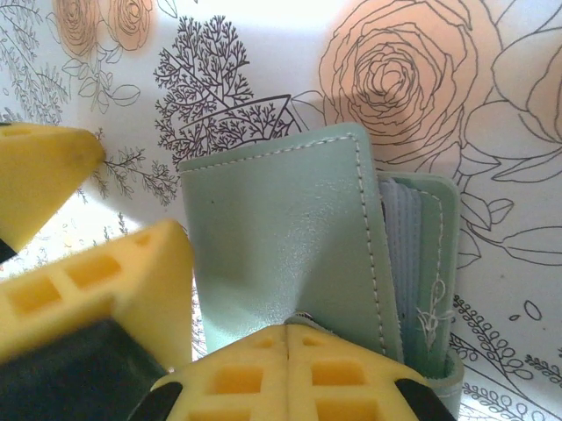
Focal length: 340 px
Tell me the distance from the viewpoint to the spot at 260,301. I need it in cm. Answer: around 10.0 centimeters
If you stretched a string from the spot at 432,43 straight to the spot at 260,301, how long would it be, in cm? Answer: around 7.8 centimeters
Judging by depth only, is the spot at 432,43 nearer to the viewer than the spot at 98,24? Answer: yes
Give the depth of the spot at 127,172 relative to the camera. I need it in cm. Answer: around 15.3 centimeters
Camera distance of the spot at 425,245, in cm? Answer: around 7.9 centimeters
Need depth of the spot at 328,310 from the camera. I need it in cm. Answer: around 8.6 centimeters
